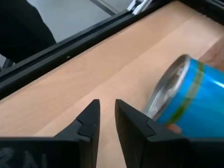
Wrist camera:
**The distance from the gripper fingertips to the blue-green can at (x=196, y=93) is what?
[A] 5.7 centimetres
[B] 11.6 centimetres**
A

